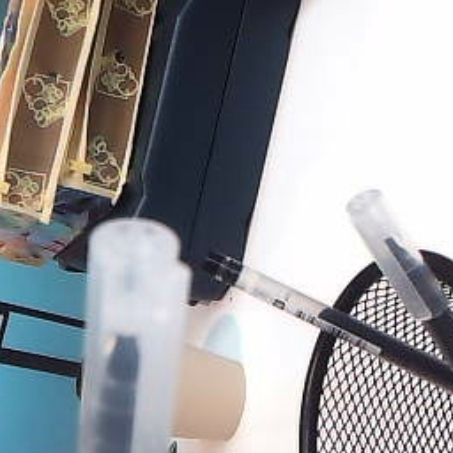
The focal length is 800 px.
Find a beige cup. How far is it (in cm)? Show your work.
Position in the image: (213, 383)
Opposite edges: (205, 437), (216, 354)
Span in the image = sqrt((216 - 205)^2 + (437 - 354)^2) = 84 px
Physical span ≈ 5.3 cm
Depth = focal length * physical span / span in the image = 800 * 5.3 / 84 = 50.5 cm
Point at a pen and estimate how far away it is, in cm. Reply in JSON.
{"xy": [138, 276], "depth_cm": 8.3}
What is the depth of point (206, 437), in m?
0.54
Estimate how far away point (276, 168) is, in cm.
57.5
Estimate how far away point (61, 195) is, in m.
0.62
